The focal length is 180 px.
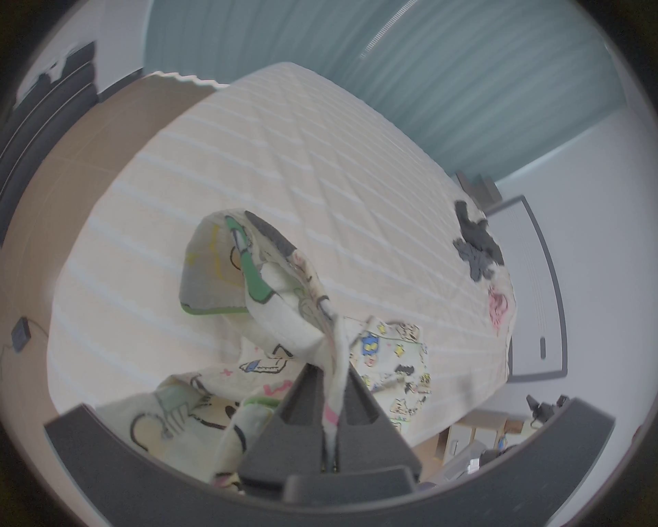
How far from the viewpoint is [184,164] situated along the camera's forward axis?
249 mm

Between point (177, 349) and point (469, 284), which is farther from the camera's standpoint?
point (469, 284)

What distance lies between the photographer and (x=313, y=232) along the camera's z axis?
1.106 ft

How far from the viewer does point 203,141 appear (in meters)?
0.279

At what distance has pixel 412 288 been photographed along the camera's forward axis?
1.434 ft

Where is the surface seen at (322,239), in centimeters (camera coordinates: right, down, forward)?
(-1.2, -4.6, 34.2)

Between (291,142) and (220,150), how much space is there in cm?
17.7

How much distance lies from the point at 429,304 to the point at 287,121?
2.152 ft

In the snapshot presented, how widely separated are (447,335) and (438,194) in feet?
2.280

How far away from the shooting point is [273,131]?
37.8 cm

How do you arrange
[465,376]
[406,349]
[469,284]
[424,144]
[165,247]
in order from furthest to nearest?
[424,144] > [469,284] > [465,376] > [406,349] > [165,247]

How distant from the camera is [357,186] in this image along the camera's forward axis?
1.502ft

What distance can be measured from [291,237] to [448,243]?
66.4 cm

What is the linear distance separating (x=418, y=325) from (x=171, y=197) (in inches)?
23.14

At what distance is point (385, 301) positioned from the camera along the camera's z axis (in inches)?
14.76

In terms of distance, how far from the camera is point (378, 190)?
19.86 inches

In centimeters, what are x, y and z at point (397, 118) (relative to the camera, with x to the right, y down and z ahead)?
(50.8, -107.0, 103.7)

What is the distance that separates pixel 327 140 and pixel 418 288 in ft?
1.640

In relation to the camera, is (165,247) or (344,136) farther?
(344,136)

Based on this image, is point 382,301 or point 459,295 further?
point 459,295

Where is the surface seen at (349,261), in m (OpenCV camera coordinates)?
(0.042, -0.004, 0.359)

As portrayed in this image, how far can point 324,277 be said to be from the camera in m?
0.319

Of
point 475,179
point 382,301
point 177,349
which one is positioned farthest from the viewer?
point 475,179
